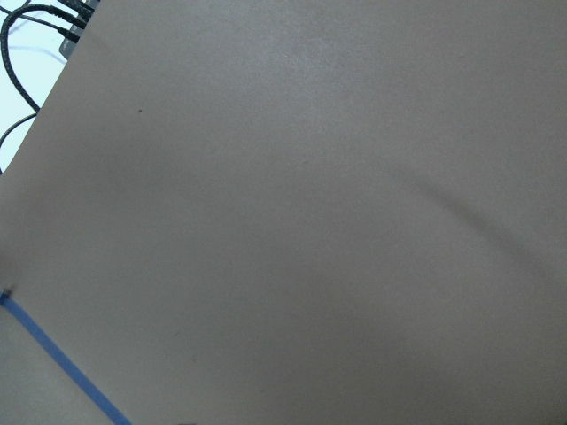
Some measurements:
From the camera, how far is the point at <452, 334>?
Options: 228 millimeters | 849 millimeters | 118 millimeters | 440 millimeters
228 millimeters
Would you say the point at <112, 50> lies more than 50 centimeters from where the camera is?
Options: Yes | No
No
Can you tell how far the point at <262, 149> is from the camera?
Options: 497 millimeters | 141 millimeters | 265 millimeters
265 millimeters
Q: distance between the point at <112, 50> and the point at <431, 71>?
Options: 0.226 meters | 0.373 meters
0.226 meters
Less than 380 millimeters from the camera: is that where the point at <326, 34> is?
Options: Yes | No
Yes
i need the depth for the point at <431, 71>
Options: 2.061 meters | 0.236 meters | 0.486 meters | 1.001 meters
0.236 meters
